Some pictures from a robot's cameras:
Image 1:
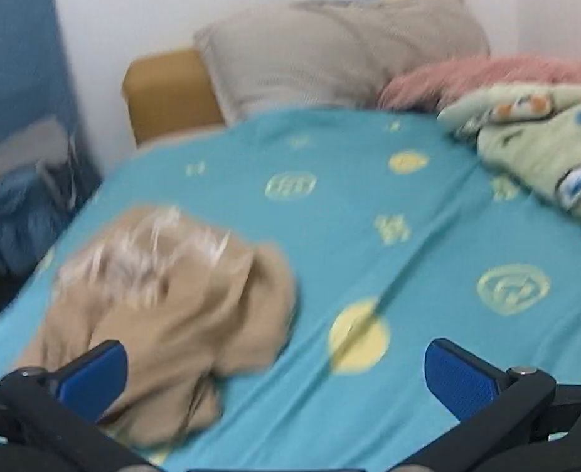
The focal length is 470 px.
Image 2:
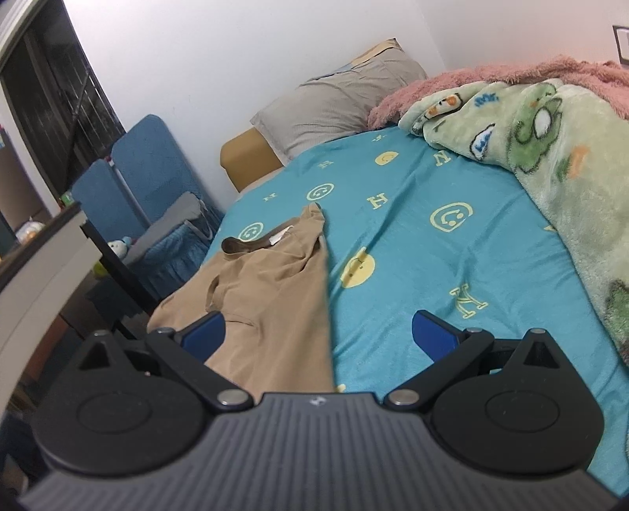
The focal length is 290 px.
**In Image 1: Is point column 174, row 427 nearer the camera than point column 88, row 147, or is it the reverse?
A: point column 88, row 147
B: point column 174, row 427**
B

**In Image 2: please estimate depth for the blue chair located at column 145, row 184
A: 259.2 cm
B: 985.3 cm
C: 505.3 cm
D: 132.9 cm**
D

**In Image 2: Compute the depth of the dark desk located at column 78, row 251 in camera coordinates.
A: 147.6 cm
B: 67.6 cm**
B

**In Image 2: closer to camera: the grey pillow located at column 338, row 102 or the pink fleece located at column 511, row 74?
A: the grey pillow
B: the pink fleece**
B

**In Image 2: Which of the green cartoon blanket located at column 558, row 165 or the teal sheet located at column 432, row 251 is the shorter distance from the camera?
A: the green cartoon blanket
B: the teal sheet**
A

